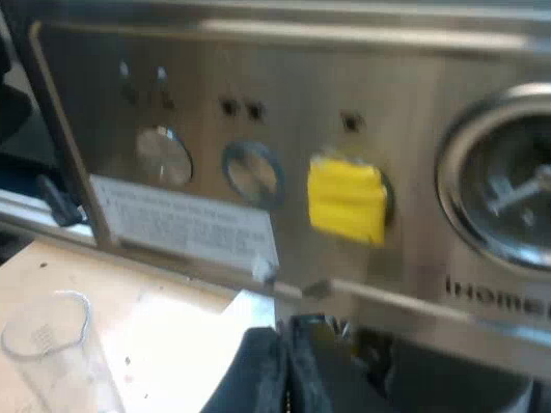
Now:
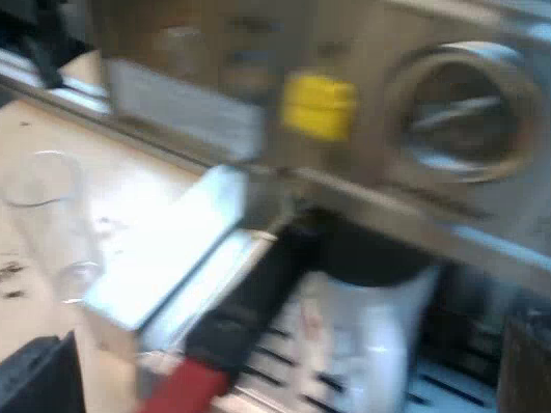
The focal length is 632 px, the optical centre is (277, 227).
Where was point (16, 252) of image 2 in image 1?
[31, 409]
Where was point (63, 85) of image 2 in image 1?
[81, 220]
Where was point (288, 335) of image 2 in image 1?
out of view
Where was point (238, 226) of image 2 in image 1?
hidden
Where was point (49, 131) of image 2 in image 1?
[67, 269]
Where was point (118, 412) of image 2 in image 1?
out of view
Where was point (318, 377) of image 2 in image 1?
out of view
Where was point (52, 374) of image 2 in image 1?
on the gripper
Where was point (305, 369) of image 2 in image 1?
out of view
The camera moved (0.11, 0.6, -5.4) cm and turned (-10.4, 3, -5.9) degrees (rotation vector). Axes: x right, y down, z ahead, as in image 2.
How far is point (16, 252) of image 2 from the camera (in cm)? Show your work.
In image 1: (31, 409)
Lens distortion: small
Without the rotation = (31, 409) rotated by (10.4, -3, 5.9) degrees = (-11, 265)
Shift in x = -11 - 16 = -27 px
Pixels from centre = -11 - 277 = -288 px
Depth = (focal length * move right - pixels from centre * move ahead) / shift = (632 * 0.11 - (-288) * (-5.4)) / (-27) = (69.52 - 1555.2) / (-27) = -1485.68 / (-27) = 55.0 cm
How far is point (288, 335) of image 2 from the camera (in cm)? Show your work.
In image 1: out of view, so can't triangulate
Estimated depth ~ 40.9 cm
